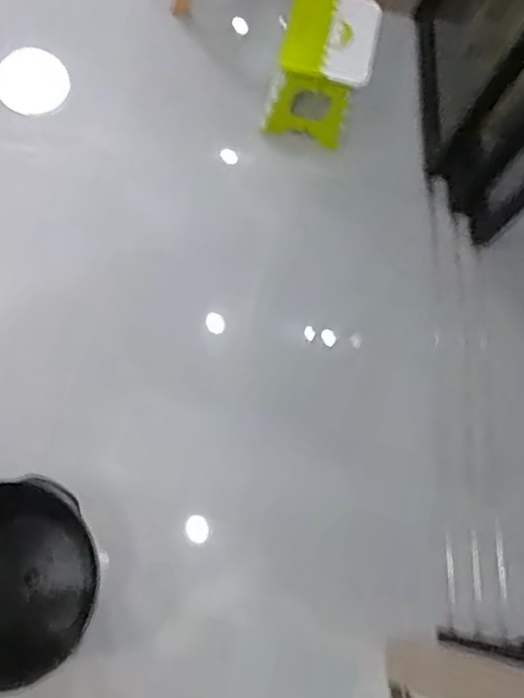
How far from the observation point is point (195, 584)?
1.059m

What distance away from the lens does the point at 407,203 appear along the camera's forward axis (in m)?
1.441

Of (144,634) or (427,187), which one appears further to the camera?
(427,187)

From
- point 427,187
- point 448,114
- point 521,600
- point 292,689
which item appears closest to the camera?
point 292,689

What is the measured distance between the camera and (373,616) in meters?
1.043

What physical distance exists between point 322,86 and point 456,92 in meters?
0.249

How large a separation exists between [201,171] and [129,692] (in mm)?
1354

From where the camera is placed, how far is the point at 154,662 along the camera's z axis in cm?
101.7

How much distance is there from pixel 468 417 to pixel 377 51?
2.406 feet

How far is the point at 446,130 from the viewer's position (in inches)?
50.63

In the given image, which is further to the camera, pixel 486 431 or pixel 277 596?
pixel 486 431

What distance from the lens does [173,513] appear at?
1.119m

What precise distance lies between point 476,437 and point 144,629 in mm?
687

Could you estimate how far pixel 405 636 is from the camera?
3.409 ft

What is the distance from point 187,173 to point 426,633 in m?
1.467

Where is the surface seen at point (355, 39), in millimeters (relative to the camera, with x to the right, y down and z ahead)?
(178, -622, 1266)

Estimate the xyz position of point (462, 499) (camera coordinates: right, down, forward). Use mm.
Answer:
(327, 251, 1151)

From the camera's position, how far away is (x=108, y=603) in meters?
1.043

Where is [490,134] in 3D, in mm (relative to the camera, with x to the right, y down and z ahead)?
(431, -419, 1278)

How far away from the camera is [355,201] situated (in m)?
1.494

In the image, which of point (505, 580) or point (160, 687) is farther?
point (505, 580)

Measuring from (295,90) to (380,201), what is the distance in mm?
322

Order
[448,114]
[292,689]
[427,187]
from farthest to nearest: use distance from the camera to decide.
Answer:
[427,187]
[448,114]
[292,689]
